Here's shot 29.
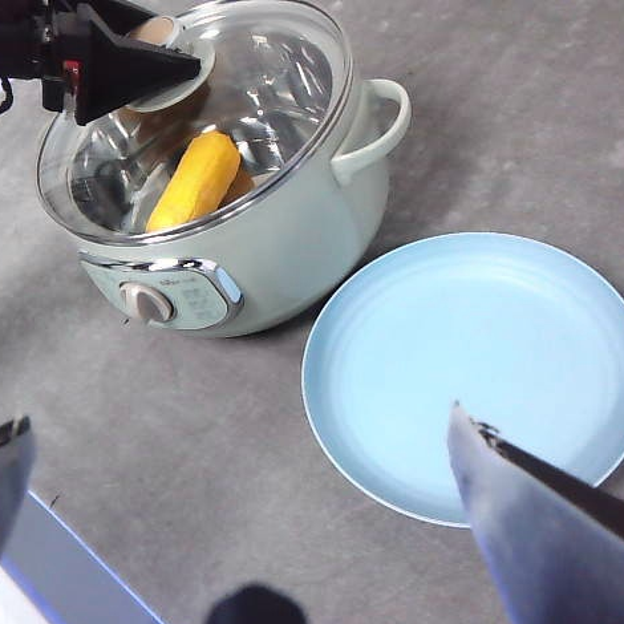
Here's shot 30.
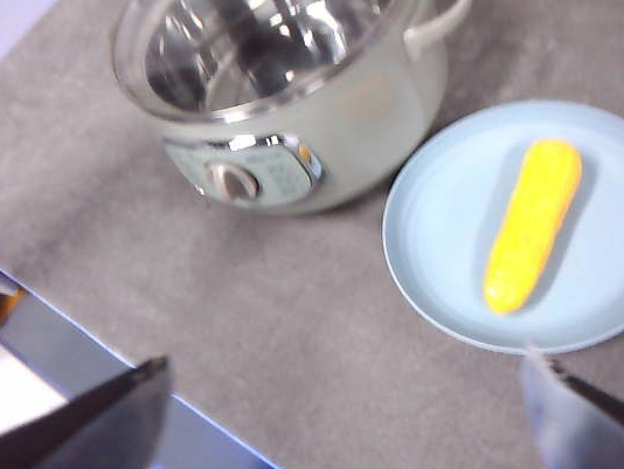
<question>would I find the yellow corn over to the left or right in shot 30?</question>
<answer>Right.</answer>
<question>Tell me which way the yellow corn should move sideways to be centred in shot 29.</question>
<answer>Right.</answer>
